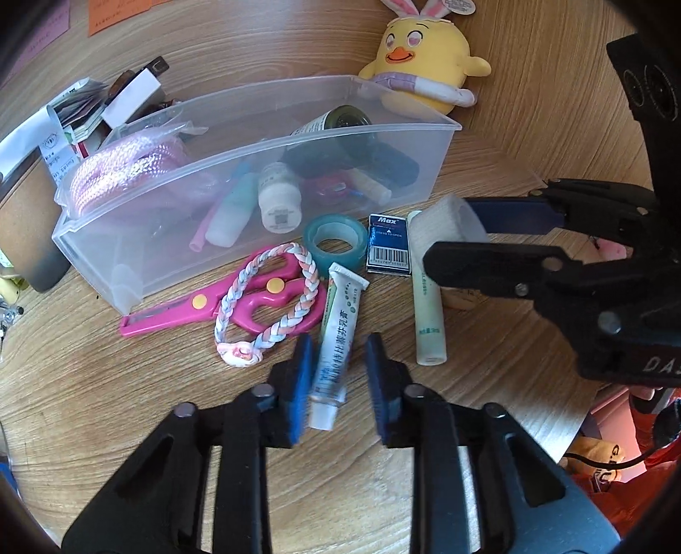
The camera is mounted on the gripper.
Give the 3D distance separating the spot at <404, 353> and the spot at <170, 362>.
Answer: Just about 12.8 centimetres.
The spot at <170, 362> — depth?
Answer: I'd estimate 11.6 centimetres.
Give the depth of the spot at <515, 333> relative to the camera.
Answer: About 13.8 centimetres from the camera.
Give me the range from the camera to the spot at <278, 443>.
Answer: 6.4 centimetres or so.
